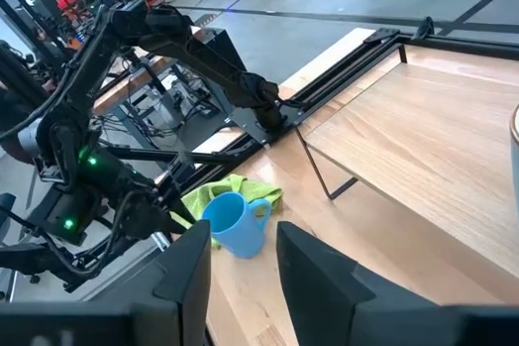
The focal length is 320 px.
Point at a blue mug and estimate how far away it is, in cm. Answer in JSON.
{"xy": [237, 229], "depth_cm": 52.4}
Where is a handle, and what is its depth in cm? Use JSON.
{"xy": [259, 202], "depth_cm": 60.9}
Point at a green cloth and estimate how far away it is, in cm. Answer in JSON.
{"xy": [235, 183], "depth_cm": 67.4}
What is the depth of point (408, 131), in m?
0.400
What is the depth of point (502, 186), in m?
0.300
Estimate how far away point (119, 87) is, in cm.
187.4
